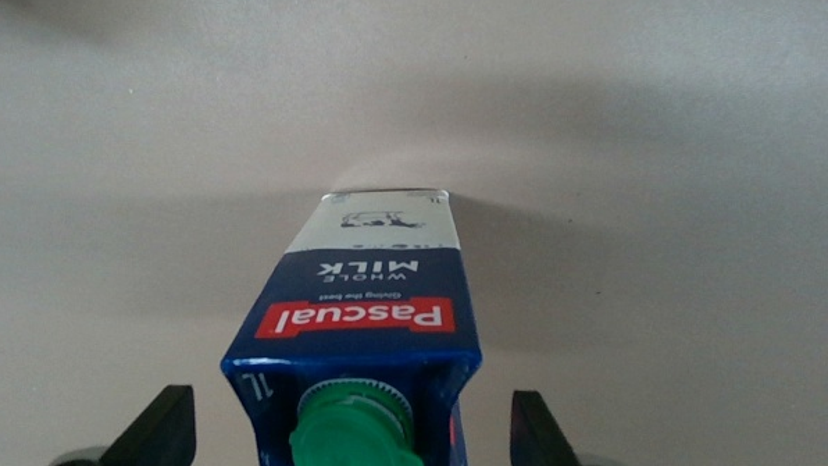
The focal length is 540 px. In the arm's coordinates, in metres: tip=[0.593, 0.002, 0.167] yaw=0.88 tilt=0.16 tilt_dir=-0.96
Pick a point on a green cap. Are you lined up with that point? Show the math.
Green cap: pixel (353, 436)
Going straight down, the gripper lands at: (354, 419)
Offset right in the image ~ 0.004 m
Offset up in the image ~ 0.015 m (measured parallel to the ground, though from here the point appears below the landing spot)
Image right, in the arm's axes = (cos(yaw), sin(yaw)) = (cos(0.88), sin(0.88)) = (0.637, 0.771)
Image up, in the arm's axes = (-sin(yaw), cos(yaw)) = (-0.771, 0.637)
Move = offset right * image right + offset up * image up = 0.004 * (0.637, 0.771) + 0.015 * (-0.771, 0.637) = (-0.009, 0.013) m
Goal = tip + move = (0.593, 0.002) + (-0.009, 0.013) = (0.584, 0.015) m
Length of the move = sqrt((-0.009)**2 + 0.013**2) = 0.016 m
Lined up (within 0.02 m)? 0.016 < 0.02, so yes
